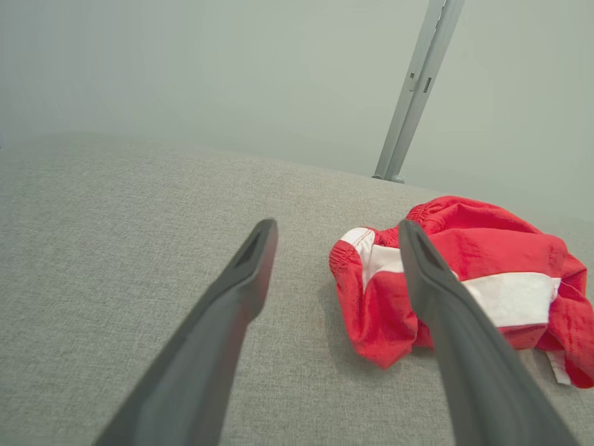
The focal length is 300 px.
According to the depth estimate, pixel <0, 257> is 0.235 metres from the camera.
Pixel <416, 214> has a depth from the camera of 0.309 metres.
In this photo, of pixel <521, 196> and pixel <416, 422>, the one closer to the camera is pixel <416, 422>.
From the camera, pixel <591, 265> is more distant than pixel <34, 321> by 0.150 metres.
